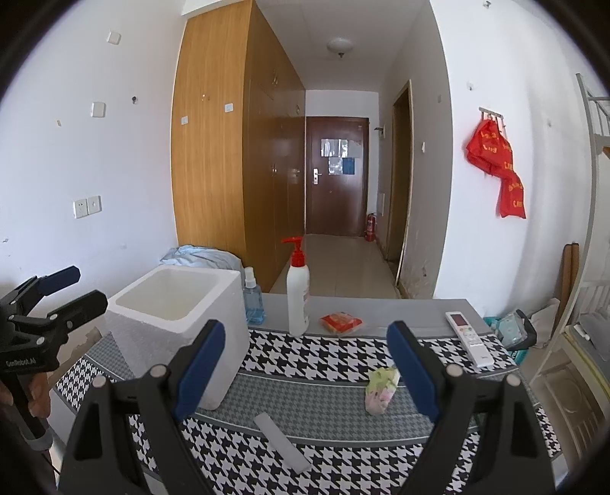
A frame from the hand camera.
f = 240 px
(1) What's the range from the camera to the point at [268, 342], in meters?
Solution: 0.44 metres.
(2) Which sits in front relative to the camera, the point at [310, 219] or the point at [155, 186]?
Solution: The point at [155, 186].
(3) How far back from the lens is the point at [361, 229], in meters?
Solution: 3.90 metres.
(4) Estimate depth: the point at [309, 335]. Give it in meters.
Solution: 0.47 metres.
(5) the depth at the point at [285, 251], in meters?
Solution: 2.70 metres.
